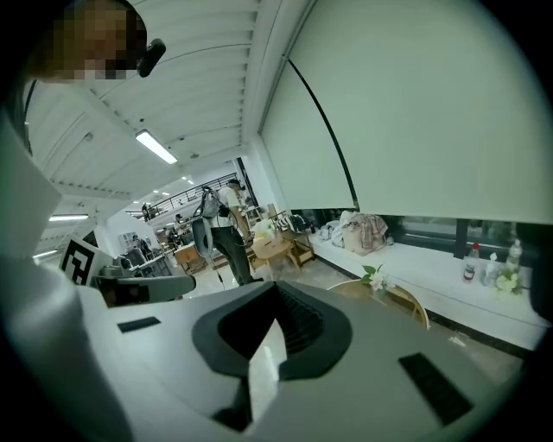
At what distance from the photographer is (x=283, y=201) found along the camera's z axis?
8.766ft

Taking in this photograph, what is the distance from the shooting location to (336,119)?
0.87m

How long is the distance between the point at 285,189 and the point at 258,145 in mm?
1077

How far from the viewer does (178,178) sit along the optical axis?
9.532 ft

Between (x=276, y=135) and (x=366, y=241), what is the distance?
1952mm

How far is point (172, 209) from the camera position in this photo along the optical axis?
356.2 centimetres

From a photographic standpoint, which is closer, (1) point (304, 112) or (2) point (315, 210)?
(1) point (304, 112)

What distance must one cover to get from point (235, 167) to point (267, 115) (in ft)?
8.02

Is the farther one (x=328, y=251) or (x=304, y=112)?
(x=328, y=251)

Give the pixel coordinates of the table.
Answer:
(400, 298)

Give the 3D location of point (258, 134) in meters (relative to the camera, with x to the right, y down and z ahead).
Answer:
(-0.375, -1.747, 2.436)

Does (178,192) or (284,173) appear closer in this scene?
(284,173)

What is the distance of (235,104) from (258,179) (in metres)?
1.79

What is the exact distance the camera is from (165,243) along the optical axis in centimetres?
341.7

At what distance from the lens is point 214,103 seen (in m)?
1.49

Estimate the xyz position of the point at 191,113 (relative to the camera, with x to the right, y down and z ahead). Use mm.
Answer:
(-1304, -1604, 1467)

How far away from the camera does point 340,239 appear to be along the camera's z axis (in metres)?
1.15

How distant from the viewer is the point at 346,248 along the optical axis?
1126 mm
